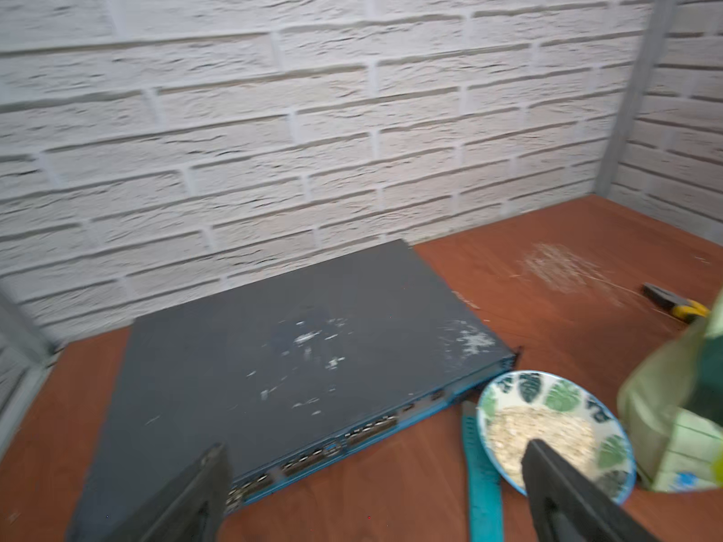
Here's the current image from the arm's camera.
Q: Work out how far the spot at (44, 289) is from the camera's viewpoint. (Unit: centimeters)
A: 49.8 cm or so.
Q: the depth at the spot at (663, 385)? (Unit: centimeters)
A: Estimated at 23.0 cm.
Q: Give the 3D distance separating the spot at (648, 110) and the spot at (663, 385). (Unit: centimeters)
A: ~66.9 cm
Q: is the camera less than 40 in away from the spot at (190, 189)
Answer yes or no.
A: yes
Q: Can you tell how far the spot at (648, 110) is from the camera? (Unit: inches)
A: It's roughly 24.3 in from the lens.
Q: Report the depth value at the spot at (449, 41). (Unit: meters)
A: Estimated at 0.499 m.
